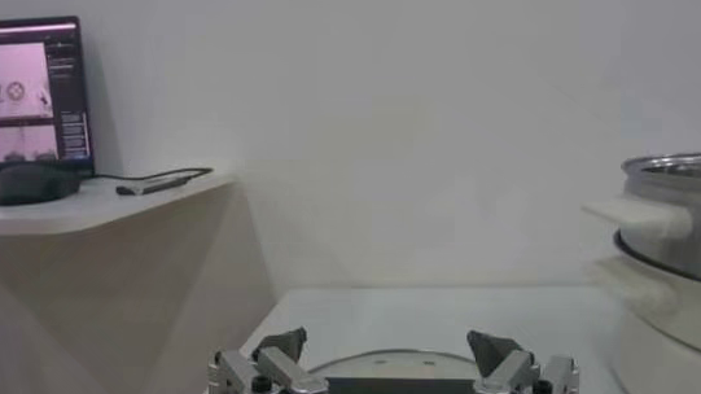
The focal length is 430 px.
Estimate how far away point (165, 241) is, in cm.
75.9
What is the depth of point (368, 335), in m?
0.565
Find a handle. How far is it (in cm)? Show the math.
Position in the image: (658, 219)
Edge pixels: (584, 205), (690, 226)
Span in the image = √((690 − 584)² + (226 − 205)²) = 108 px
Real span ≈ 8.6 cm
Depth = focal length × real span / span in the image = 430 × 8.6 / 108 = 34.2 cm
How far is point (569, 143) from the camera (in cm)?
63.6
